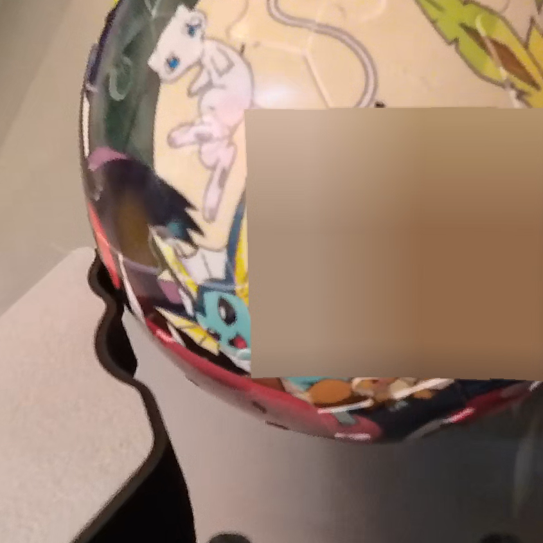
<question>For this image, determine the depth of the surface at <400, 458>.</question>
<answer>roughly 173 millimeters</answer>
<question>For this image, determine the depth of the surface at <17, 537>.</question>
<answer>roughly 67 millimeters</answer>
<question>For this image, determine the depth of the surface at <232, 382>.</question>
<answer>roughly 91 millimeters</answer>
<question>For this image, determine the depth of the surface at <312, 522>.</question>
<answer>roughly 175 millimeters</answer>
